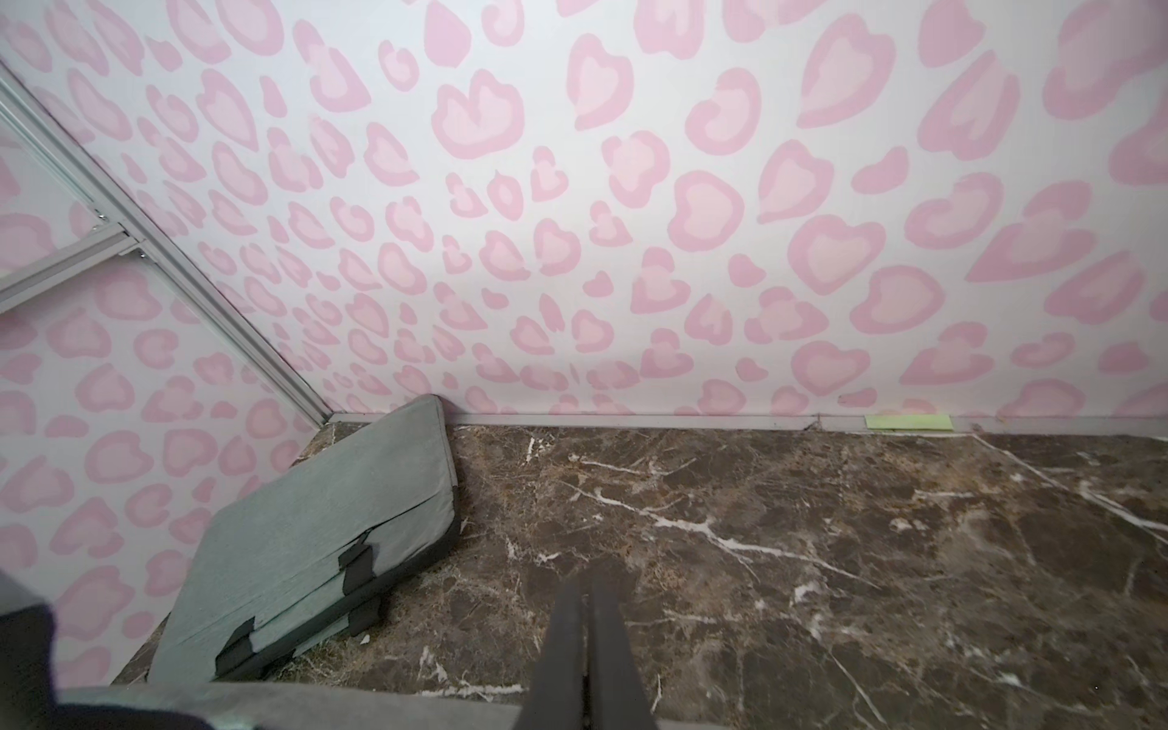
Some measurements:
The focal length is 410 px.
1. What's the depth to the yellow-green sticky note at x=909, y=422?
43.8 cm
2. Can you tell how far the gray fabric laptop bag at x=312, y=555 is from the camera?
51.6 cm
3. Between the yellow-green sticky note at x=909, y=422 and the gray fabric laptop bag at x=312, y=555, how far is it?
71.5 cm
